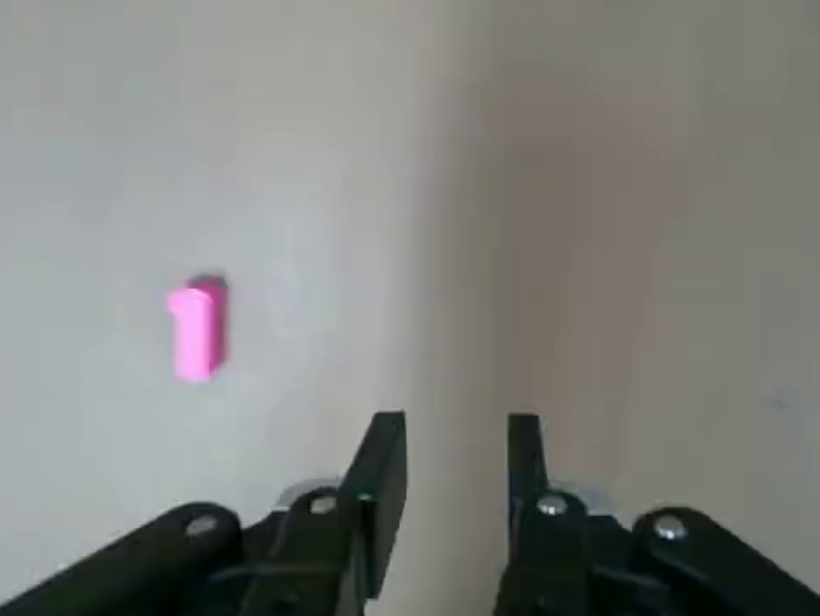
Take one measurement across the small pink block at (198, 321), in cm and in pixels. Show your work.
True span ≈ 4.2 cm
Endpoints: (198, 275), (198, 382)
Span in the image = 382 - 275 = 107 px
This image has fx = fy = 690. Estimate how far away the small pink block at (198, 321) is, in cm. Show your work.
Distance from the camera = focal length × true span / span in the image = 690 × 4.2 / 107 = 27.1 cm
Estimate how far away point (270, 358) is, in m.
0.28
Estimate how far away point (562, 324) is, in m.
0.27
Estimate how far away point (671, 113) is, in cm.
25.4
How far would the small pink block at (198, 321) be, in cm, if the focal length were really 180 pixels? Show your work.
Distance from the camera = focal length × true span / span in the image = 180 × 4.2 / 107 = 7.1 cm
